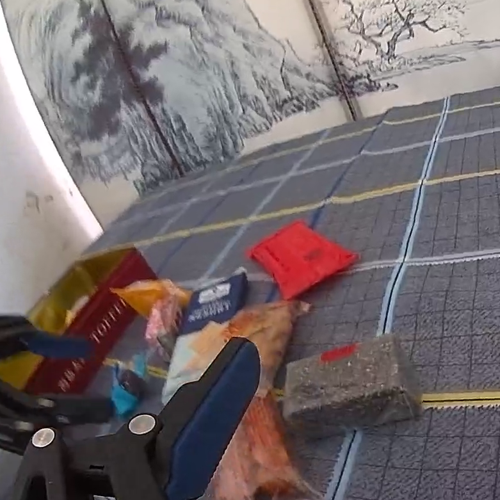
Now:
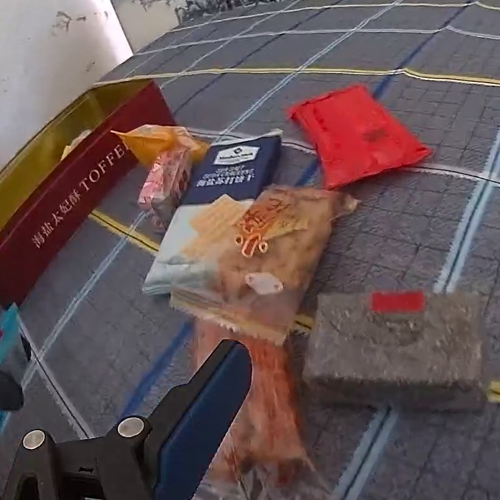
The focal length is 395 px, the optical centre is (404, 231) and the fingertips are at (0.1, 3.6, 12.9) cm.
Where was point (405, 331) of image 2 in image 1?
[345, 369]
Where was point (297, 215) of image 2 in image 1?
[264, 319]
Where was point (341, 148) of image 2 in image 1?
[291, 270]
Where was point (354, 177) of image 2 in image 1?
[303, 288]
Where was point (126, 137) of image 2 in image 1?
[123, 293]
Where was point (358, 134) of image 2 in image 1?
[301, 257]
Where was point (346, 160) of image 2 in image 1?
[295, 277]
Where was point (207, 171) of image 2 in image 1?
[194, 308]
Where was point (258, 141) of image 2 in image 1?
[229, 280]
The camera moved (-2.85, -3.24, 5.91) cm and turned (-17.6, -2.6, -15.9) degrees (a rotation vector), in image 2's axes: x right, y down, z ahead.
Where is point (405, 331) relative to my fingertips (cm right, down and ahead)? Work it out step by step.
Same point in image 1: (345, 369)
Lens distortion: small
Without the rotation = (345, 369) rotated by (17.6, 2.6, 15.9) degrees = (348, 226)
Parallax in y = 226 - 331 = -105 px
Pixels from centre = 226 - 231 = -5 px
Depth = (focal length · move down - pixels from centre · move ahead) / parallax = (395 · (-3.24) - (-5) · 5.91) / (-105) = (-1279.8 - (-29.55)) / (-105) = -1250.25 / (-105) = 11.9 cm
Right of the camera = (x - centre x) · depth / focal length = (405 - 404) · 11.9 / 395 = 0.0 cm
Down from the camera = (y - centre y) · depth / focal length = (331 - 231) · 11.9 / 395 = 3.0 cm
Offset = (right, down, depth) - fingertips = (0.0, 3.0, 11.9) - (0.1, 3.6, 12.9) = (-0.1, -0.6, -1.0) cm
Between the fingers? yes
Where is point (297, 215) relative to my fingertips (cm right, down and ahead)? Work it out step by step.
Same point in image 1: (264, 319)
Lens distortion: too large to triangulate
Estimated depth ≈ 17.1 cm
Right of the camera = (x - centre x) · depth / focal length = (297 - 404) · 17.1 / 395 = -4.6 cm
Down from the camera = (y - centre y) · depth / focal length = (215 - 231) · 17.1 / 395 = -0.7 cm
Offset = (right, down, depth) - fingertips = (-4.6, -0.7, 17.1) - (0.1, 3.6, 12.9) = (-4.7, -4.3, 4.2) cm
Between the fingers? no
